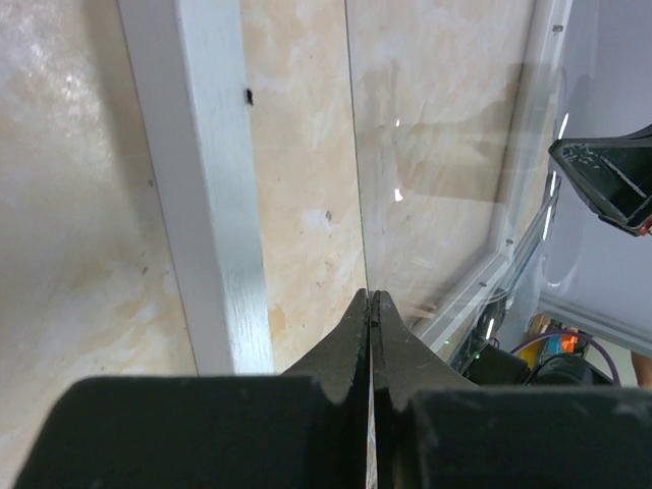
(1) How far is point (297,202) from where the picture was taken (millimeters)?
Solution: The camera is 195 millimeters from point (297,202).
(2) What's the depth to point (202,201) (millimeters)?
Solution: It's 128 millimeters away.
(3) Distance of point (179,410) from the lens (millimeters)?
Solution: Roughly 33 millimeters.
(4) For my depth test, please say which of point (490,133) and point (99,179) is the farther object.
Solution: Probably point (490,133).
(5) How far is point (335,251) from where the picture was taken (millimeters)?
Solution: 231 millimeters or so.
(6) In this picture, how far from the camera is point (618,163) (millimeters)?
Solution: I'd say 312 millimeters.
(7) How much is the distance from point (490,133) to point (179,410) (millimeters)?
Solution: approx 363 millimeters
